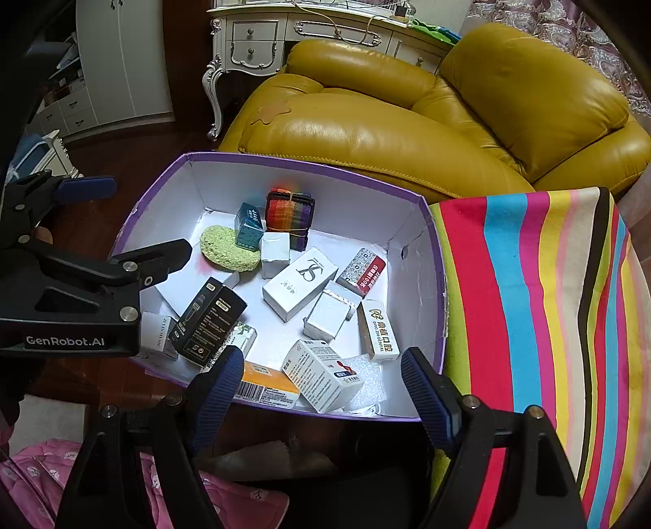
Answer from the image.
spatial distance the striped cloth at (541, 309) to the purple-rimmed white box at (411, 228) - 19.7 cm
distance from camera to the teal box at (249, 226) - 26.4 cm
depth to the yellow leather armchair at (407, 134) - 25.8 cm
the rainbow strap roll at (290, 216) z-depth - 28.2 cm
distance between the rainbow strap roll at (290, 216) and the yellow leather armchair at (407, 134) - 17.2 cm
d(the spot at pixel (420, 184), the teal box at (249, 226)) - 20.1 cm
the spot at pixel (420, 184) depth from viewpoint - 26.8 cm
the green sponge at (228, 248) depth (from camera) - 26.8 cm
